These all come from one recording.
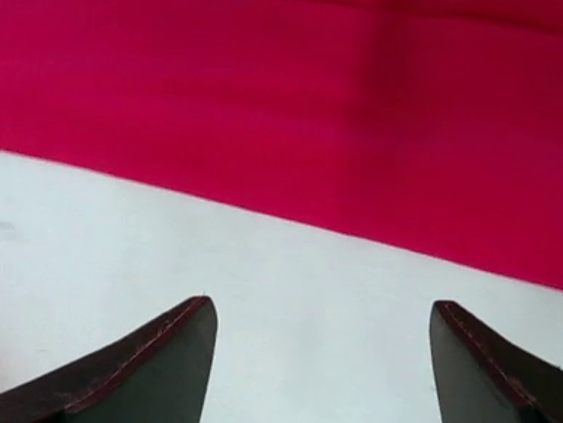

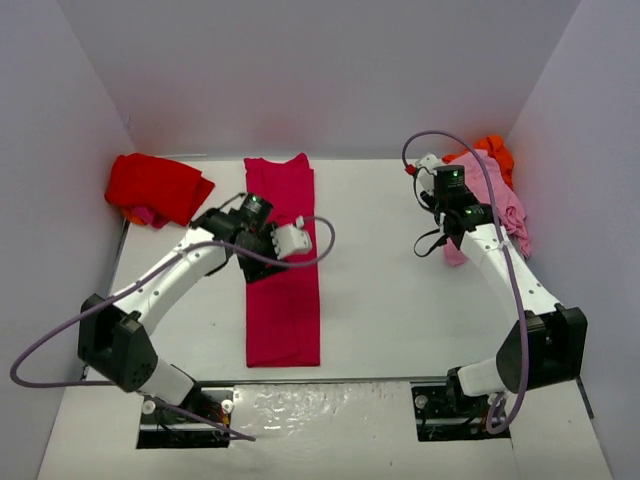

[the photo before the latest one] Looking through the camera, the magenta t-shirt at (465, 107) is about 24.0 cm away.
